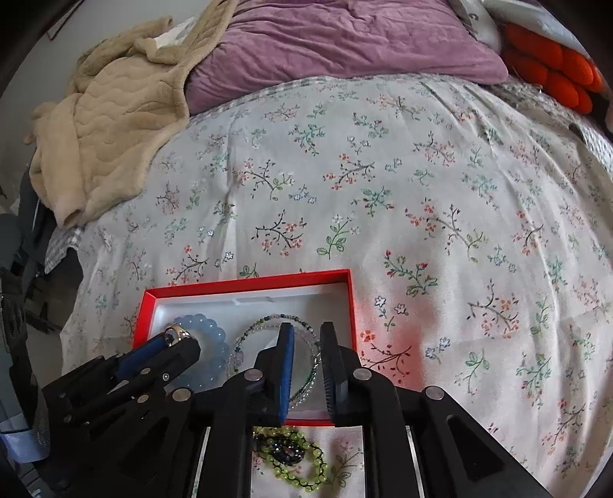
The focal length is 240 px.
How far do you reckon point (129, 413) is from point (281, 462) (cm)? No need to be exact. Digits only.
13
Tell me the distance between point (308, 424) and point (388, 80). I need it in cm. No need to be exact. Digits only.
48
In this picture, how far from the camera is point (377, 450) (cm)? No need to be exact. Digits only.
5
